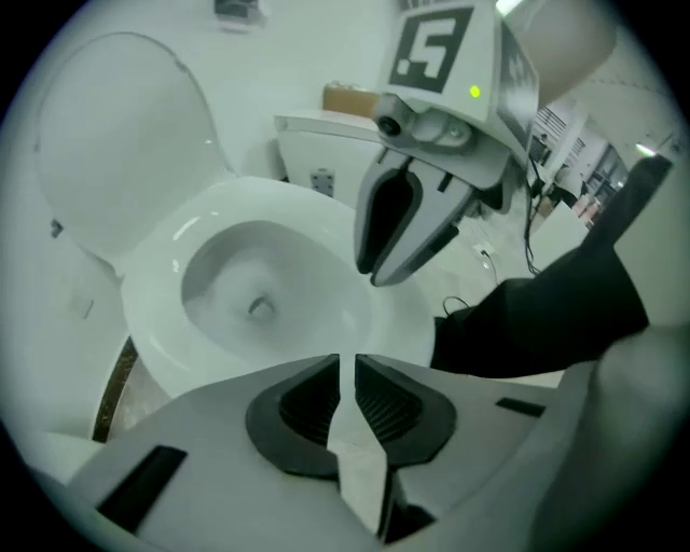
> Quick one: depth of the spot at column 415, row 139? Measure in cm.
About 7.9 cm.
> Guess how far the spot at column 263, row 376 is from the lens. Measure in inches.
About 2.8 in.
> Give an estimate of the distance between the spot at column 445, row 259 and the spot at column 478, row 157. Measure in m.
About 0.919 m.
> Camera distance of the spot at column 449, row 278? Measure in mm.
About 758 mm.
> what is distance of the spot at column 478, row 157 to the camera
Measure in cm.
About 5.6 cm.
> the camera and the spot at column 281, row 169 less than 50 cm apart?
Nope.
